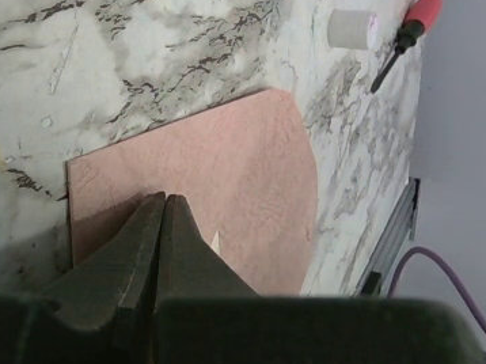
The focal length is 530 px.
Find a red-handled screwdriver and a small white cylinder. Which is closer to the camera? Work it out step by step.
Red-handled screwdriver: at (421, 16), depth: about 45.3 cm
Small white cylinder: at (352, 30), depth: about 27.0 cm
Depths: 27.0 < 45.3
Answer: small white cylinder
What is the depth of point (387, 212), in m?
0.56
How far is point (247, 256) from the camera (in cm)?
22.2
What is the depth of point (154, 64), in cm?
14.4
